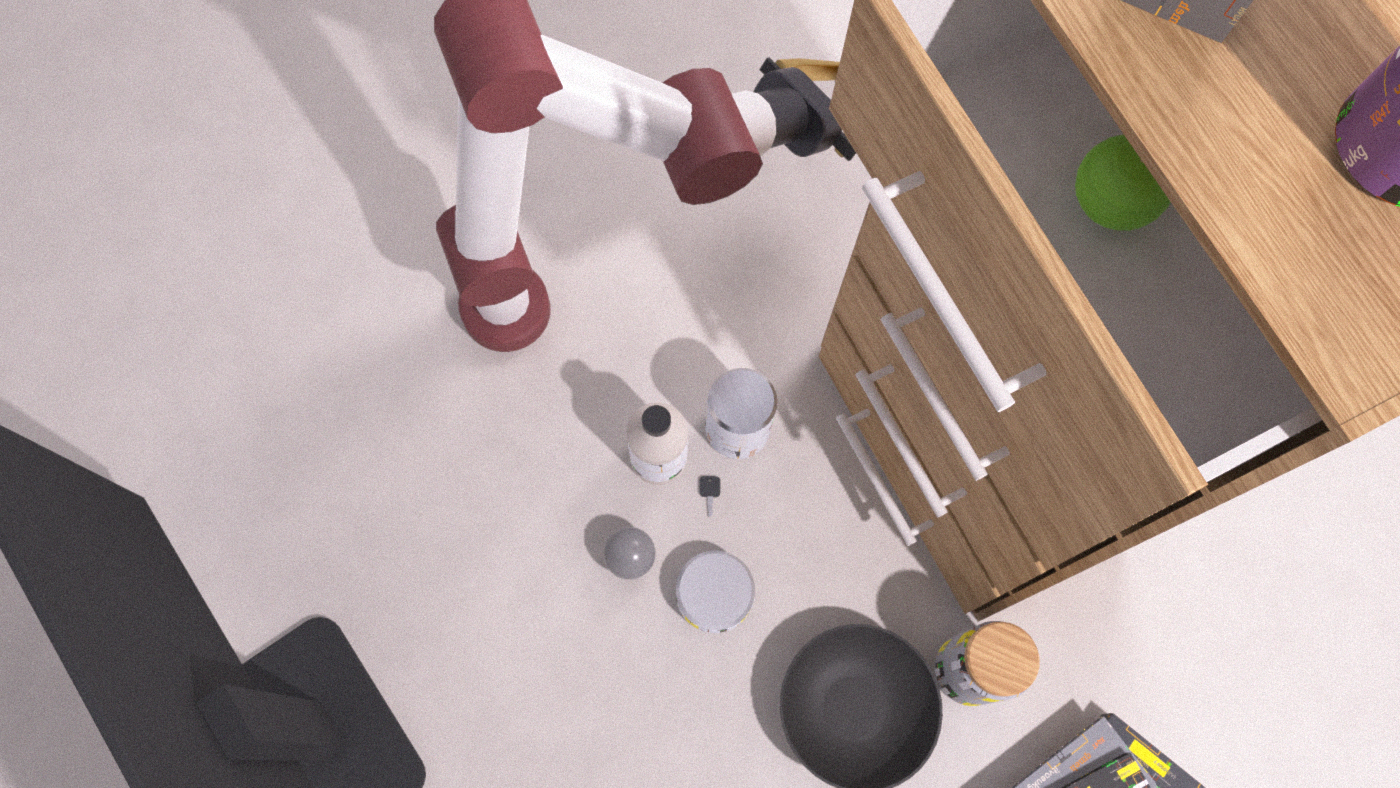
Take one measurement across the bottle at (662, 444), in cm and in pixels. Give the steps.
True span: about 6.1 cm
Edge pixels: (628, 444), (687, 444)
Span in the image = 687 - 628 = 59 px
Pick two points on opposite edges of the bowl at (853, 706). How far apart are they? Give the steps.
True span: about 16.7 cm
Edge pixels: (780, 706), (941, 706)
Span in the image = 941 - 780 = 161 px
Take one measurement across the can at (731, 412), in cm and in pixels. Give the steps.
True span: about 7.1 cm
Edge pixels: (707, 410), (774, 416)
Span in the image = sqrt((774 - 707)^2 + (416 - 410)^2) = 67 px
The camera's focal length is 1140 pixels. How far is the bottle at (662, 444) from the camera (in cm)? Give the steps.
Distance = focal length * true span / span in the image = 1140 * 6.1 / 59 = 117.9 cm
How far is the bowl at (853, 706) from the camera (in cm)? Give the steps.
Distance = focal length * true span / span in the image = 1140 * 16.7 / 161 = 118.2 cm
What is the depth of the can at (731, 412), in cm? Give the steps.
Distance = focal length * true span / span in the image = 1140 * 7.1 / 67 = 120.8 cm
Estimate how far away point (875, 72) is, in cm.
68.0
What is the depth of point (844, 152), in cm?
109.9
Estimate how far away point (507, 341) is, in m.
1.305
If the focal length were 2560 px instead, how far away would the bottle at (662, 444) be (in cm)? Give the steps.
Distance = focal length * true span / span in the image = 2560 * 6.1 / 59 = 264.7 cm
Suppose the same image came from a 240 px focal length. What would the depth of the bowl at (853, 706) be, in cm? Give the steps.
Distance = focal length * true span / span in the image = 240 * 16.7 / 161 = 24.9 cm
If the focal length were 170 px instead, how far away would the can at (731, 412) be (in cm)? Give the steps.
Distance = focal length * true span / span in the image = 170 * 7.1 / 67 = 18.0 cm
